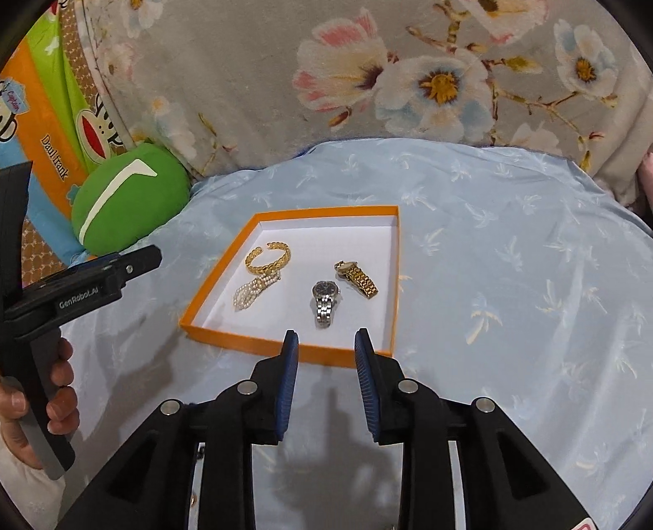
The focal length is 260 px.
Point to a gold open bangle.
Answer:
(269, 258)

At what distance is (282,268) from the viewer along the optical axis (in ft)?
1.030

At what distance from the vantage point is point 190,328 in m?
0.227

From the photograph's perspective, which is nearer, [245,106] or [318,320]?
[318,320]

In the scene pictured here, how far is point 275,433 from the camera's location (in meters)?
0.063

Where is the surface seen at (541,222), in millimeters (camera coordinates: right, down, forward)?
(292, -61, 259)

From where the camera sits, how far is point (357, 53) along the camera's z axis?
0.321 metres

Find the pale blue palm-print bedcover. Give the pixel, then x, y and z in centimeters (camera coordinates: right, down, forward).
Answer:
(511,261), at (21.4, -0.6, 24.3)

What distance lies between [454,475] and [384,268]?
216 mm

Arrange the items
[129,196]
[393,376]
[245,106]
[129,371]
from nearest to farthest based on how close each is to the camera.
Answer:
[393,376] < [129,371] < [245,106] < [129,196]

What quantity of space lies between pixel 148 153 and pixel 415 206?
0.663 metres

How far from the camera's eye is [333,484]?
129 mm

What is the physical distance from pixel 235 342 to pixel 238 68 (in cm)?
47.9

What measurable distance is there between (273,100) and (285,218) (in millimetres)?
265

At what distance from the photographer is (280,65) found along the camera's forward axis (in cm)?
35.9

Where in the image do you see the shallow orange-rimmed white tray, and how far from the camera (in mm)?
[393,282], 263 mm

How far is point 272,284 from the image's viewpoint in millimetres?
295

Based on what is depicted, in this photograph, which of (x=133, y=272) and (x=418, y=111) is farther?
(x=418, y=111)

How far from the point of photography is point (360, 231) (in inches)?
13.26

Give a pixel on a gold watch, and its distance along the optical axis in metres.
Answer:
(357, 278), 0.259 metres

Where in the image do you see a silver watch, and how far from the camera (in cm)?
(325, 301), 23.4 cm

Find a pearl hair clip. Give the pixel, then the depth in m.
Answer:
(253, 290), 0.280 m

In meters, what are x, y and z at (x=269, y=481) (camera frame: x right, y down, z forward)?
(-0.041, 0.155, 0.134)
